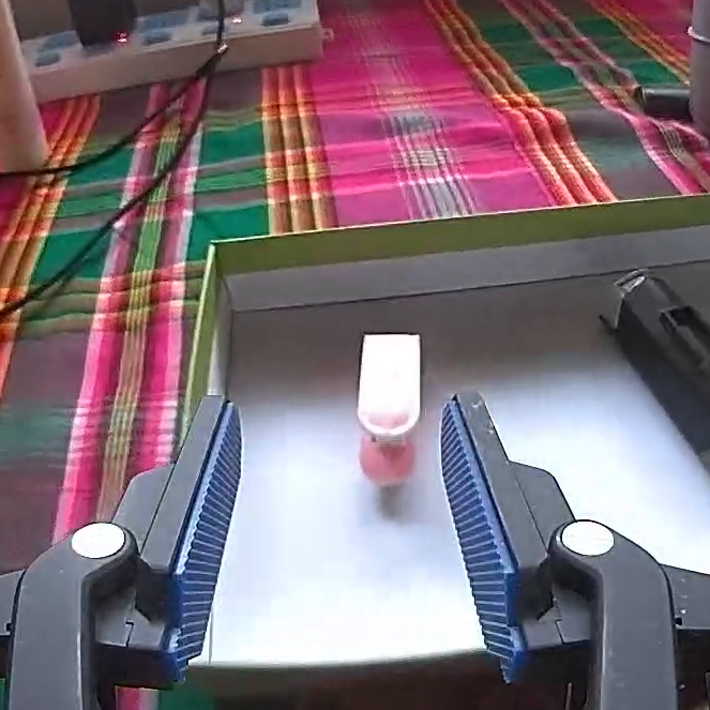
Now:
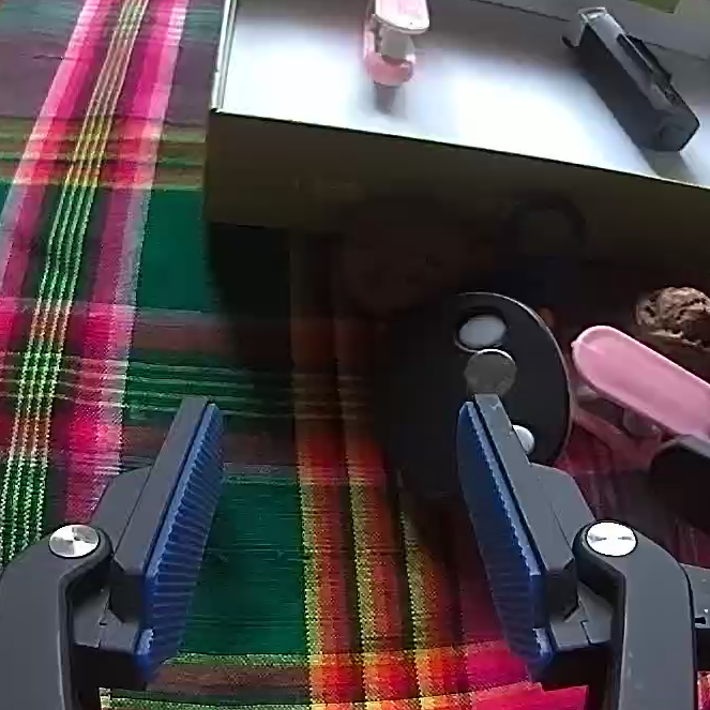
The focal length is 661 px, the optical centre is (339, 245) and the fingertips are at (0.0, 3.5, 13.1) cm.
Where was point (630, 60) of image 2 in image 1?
[677, 347]
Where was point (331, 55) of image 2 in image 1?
[327, 445]
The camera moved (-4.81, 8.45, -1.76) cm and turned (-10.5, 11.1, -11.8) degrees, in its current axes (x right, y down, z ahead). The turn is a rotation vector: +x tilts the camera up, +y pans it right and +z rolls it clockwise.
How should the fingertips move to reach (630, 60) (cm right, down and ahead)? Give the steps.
In image 1: (677, 347)
Lens distortion: too large to triangulate
Depth by eye ≈ 23.1 cm
Right of the camera ≈ 11.2 cm
Down from the camera ≈ -7.1 cm
From the fingertips = (right, down, depth) - fingertips = (11.2, -7.1, 23.1) - (0.0, 3.5, 13.1) = (11.2, -10.6, 10.0) cm
Would closing now pinch that exact spot? no
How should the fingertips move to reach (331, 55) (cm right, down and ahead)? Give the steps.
In image 1: (327, 445)
Lens distortion: small
With the camera's turn undone = (327, 445) rotated by (10.5, -11.1, 11.8) degrees = (172, 303)
Shift in y = 303 - 55 = 248 px
Pixels from centre = 303 - 245 = 58 px
Depth = (focal length × move down - pixels from centre × move ahead) / shift = (661 × 8.45 - 58 × (-1.76)) / 248 = (5585.45 - (-102.08)) / 248 = 5687.53 / 248 = 22.9 cm
Right of the camera ≈ -0.3 cm
Down from the camera ≈ -6.8 cm
From the fingertips = (right, down, depth) - fingertips = (-0.3, -6.8, 22.9) - (0.0, 3.5, 13.1) = (-0.3, -10.3, 9.8) cm
Would closing now pinch that exact spot? no
